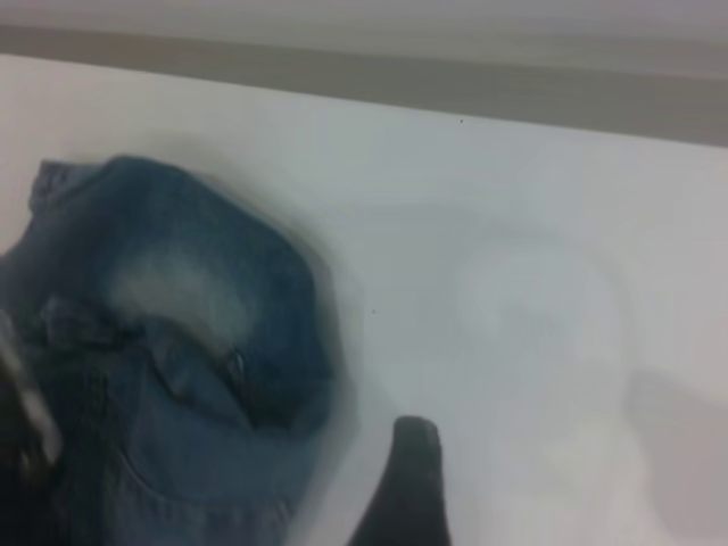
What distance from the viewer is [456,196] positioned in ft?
1.182

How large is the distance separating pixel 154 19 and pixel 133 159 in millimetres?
118

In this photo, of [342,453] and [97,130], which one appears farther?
[97,130]

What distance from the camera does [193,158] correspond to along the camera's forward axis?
1.456 feet

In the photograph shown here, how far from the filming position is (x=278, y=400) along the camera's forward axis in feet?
1.206

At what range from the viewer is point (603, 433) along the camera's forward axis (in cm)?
30.6

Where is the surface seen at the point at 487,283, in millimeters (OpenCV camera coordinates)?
(65, 2, 345)

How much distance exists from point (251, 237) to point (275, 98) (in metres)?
0.092

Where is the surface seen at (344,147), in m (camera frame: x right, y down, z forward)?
(-0.008, -0.076, 0.396)

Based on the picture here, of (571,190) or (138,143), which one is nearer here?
(571,190)

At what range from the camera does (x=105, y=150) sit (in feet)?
1.577

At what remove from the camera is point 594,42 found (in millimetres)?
353

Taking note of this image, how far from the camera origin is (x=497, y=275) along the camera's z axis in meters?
0.344

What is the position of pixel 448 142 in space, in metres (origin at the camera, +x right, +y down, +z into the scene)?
(0.048, -0.073, 0.368)

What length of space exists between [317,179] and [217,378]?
126 millimetres

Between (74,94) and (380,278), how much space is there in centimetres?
28.9

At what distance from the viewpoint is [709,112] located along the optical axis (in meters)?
0.326

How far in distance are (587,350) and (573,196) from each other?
7.5 cm

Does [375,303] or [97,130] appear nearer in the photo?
[375,303]

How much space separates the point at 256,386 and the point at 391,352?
0.077 metres

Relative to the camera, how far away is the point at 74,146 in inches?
19.51
